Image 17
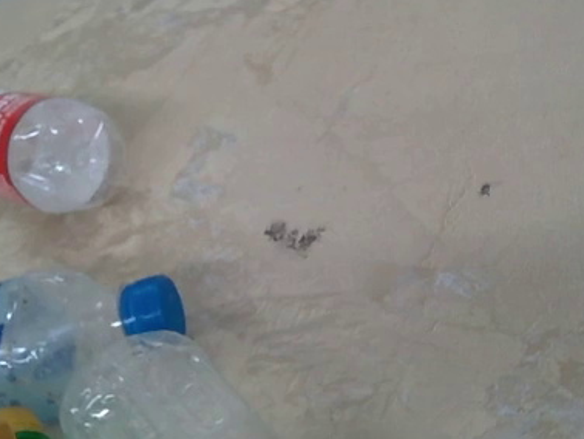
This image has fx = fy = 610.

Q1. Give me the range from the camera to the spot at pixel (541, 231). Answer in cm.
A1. 28.0cm

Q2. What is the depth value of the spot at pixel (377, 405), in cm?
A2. 25.3cm

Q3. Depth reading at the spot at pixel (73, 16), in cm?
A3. 48.8cm

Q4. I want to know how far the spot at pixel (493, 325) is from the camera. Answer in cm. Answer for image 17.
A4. 26.0cm

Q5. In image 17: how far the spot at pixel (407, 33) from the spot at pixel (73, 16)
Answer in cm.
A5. 27.0cm

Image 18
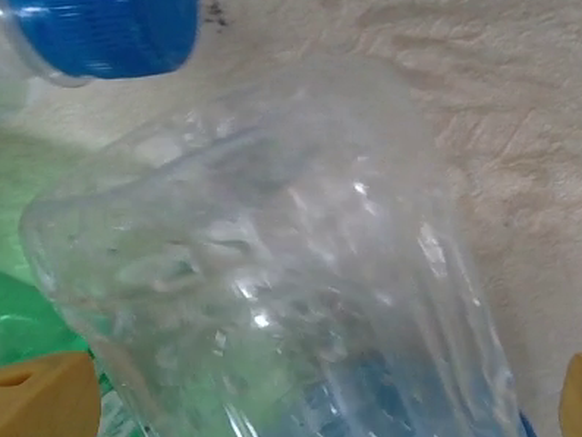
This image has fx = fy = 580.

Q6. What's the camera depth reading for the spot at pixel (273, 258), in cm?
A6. 12.9cm

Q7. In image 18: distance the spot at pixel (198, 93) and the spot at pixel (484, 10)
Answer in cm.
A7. 6.1cm

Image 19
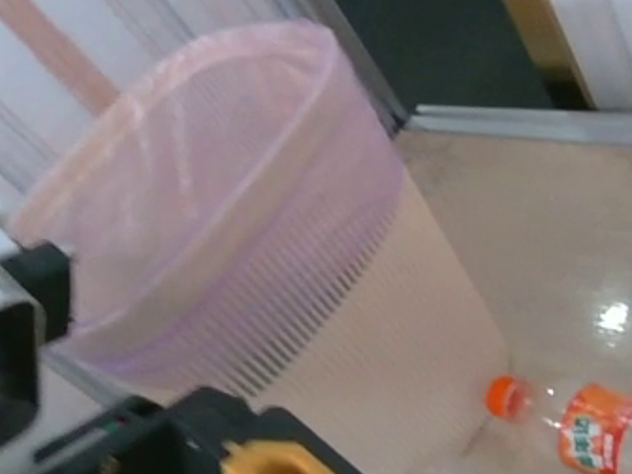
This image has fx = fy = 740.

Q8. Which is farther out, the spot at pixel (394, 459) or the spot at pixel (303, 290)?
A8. the spot at pixel (394, 459)

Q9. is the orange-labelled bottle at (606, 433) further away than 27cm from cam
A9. yep

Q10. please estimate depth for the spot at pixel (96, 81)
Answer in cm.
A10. 74.0cm

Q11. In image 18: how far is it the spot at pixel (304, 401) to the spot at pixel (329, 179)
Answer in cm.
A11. 5.1cm

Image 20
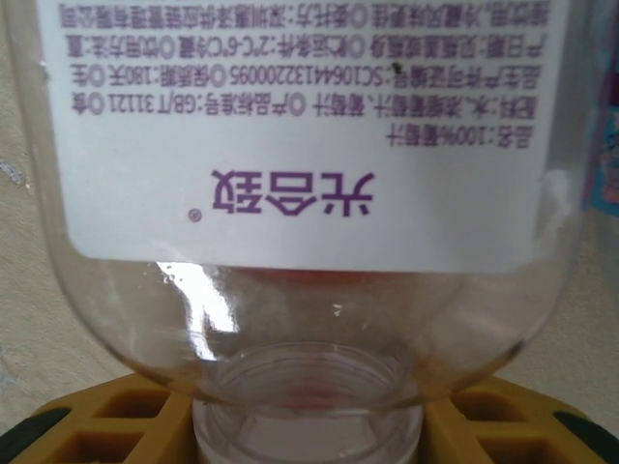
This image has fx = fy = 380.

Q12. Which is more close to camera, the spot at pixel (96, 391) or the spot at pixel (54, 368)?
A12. the spot at pixel (96, 391)

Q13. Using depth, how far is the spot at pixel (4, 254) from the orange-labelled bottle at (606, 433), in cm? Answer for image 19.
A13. 39.1cm

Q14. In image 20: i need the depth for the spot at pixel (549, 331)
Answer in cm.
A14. 8.7cm

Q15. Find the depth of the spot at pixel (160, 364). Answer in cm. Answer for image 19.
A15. 39.0cm

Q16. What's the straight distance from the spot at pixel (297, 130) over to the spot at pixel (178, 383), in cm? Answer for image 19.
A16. 15.2cm

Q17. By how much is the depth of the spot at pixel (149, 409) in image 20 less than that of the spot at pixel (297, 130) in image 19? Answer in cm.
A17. 31.0cm

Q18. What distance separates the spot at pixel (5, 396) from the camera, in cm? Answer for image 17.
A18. 25.7cm

